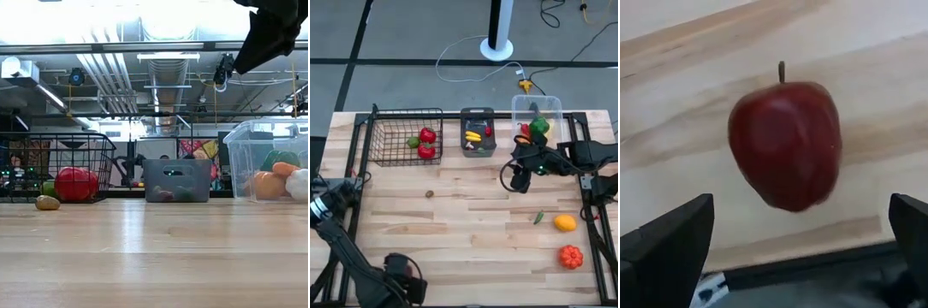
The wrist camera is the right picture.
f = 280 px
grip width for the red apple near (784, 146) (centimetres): 6
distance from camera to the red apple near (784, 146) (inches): 5
